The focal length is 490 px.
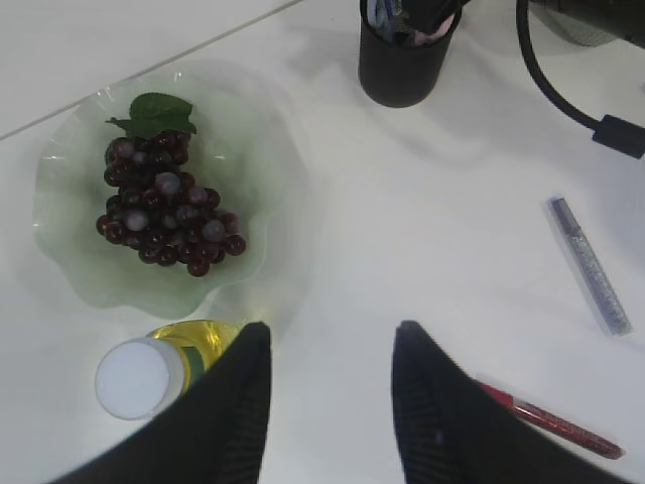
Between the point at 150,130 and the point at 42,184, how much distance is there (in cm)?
10.8

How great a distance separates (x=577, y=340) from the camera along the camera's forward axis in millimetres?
440

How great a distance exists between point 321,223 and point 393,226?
0.068 meters

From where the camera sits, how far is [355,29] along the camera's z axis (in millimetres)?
521

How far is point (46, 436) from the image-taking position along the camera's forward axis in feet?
1.452

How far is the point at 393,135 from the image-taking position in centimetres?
49.3

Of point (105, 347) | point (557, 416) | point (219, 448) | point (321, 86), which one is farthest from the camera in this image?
point (321, 86)

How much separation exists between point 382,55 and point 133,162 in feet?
0.771

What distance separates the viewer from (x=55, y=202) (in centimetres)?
44.6

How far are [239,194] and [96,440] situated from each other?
0.252 m

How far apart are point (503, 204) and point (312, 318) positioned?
20.9cm

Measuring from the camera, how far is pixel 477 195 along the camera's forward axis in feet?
1.556

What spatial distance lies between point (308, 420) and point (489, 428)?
1.275 ft

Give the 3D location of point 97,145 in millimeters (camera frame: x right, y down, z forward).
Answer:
(-211, -75, 467)

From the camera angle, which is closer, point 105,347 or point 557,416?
point 557,416

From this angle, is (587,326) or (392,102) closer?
(587,326)

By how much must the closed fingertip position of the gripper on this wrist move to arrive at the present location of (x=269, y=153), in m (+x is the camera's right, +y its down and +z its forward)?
(-0.050, -0.096, 0.321)

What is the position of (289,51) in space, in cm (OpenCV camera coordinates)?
(-3.5, -18.1, 51.9)

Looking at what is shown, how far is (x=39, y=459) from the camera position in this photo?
0.438 metres

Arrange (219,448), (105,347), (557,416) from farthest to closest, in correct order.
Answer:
(105,347) > (557,416) > (219,448)

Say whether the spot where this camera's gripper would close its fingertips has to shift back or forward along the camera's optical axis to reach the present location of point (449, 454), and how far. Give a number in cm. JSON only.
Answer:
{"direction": "back", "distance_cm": 4.7}

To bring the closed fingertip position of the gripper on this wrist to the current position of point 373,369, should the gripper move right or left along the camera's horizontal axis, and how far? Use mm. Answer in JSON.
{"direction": "right", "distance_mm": 42}

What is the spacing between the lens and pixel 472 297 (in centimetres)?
45.2

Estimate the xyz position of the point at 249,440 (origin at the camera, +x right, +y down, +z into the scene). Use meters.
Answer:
(-0.014, 0.040, 0.094)

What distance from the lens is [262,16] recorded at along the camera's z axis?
1.739 feet

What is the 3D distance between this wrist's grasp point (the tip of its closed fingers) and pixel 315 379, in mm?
339

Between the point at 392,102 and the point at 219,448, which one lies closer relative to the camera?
the point at 219,448
